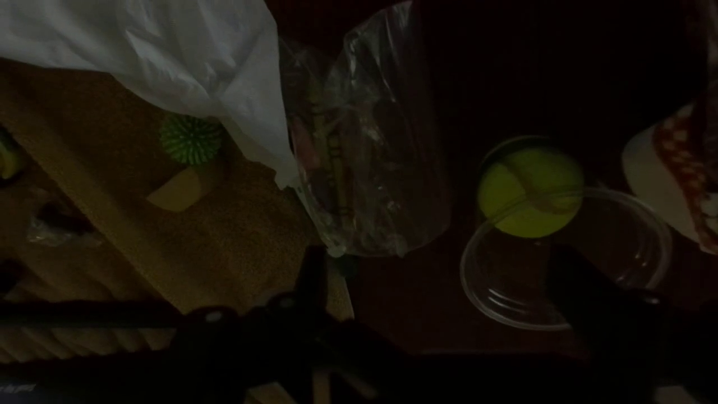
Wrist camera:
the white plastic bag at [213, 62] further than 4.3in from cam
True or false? True
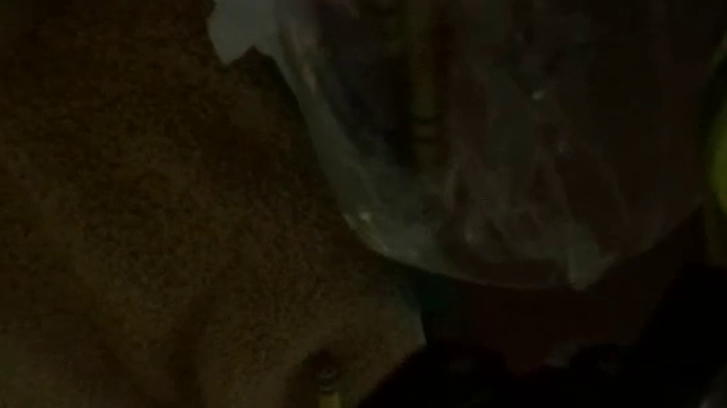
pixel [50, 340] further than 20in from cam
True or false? False
